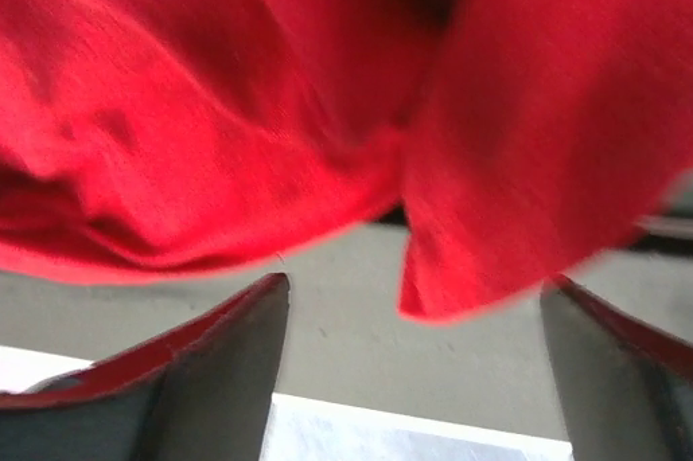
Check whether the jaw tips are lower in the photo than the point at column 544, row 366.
no

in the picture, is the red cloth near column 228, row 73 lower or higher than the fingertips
higher

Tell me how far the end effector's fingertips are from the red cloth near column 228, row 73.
3.0 inches

